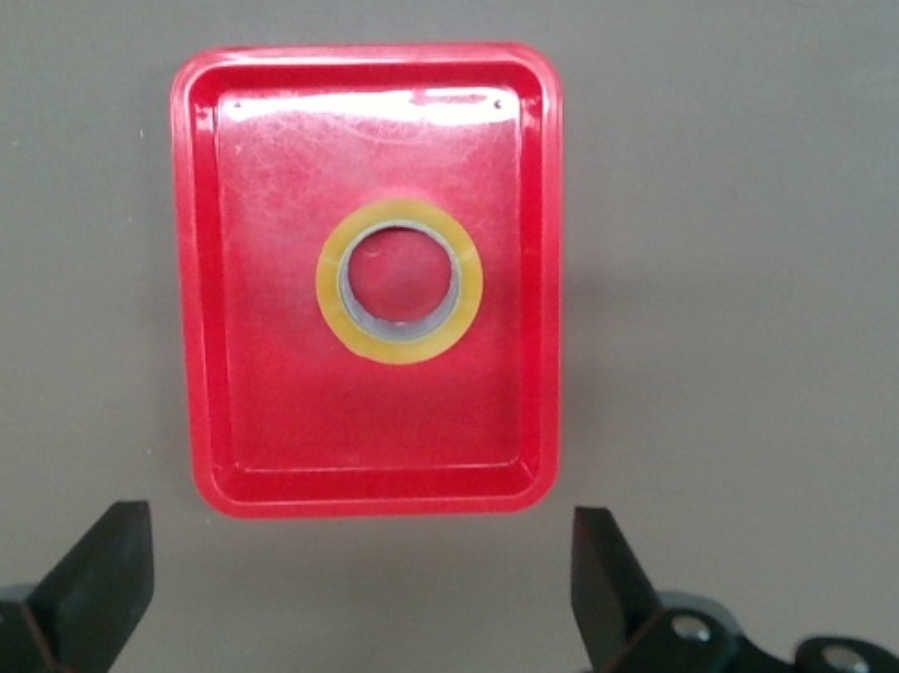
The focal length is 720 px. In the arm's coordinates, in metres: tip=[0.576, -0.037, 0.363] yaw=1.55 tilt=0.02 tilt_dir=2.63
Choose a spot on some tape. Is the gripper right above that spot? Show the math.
Tape: pixel (380, 339)
Spot straight below the gripper: (391, 295)
Gap right in the picture ≈ -0.008 m
Gap up in the picture ≈ -0.022 m
Picture right, in the arm's axes = (cos(yaw), sin(yaw)) = (cos(1.55), sin(1.55)) = (0.021, 1.000)
Picture up, in the arm's axes = (-sin(yaw), cos(yaw)) = (-1.000, 0.021)
Move = gap right * picture right + gap up * picture up = -0.008 * (0.021, 1.000) + (-0.022) * (-1.000, 0.021) = (0.022, -0.008) m
New position = tip + move = (0.576, -0.037) + (0.022, -0.008) = (0.598, -0.045) m
Length of the move = sqrt(0.022^2 + (-0.008)^2) = 0.023 m
Lined up (within 0.02 m)? 0.023 >= 0.02, so no
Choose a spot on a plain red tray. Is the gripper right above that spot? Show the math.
Plain red tray: pixel (293, 139)
Spot straight below the gripper: (391, 295)
Gap right in the picture ≈ -0.068 m
Gap up in the picture ≈ 0.115 m
Picture right, in the arm's axes = (cos(yaw), sin(yaw)) = (cos(1.55), sin(1.55)) = (0.021, 1.000)
Picture up, in the arm's axes = (-sin(yaw), cos(yaw)) = (-1.000, 0.021)
Move = gap right * picture right + gap up * picture up = -0.068 * (0.021, 1.000) + 0.115 * (-1.000, 0.021) = (-0.116, -0.066) m
New position = tip + move = (0.576, -0.037) + (-0.116, -0.066) = (0.460, -0.103) m
Length of the move = sqrt((-0.116)^2 + (-0.066)^2) = 0.133 m
Lined up (within 0.02 m)? 0.133 >= 0.02, so no
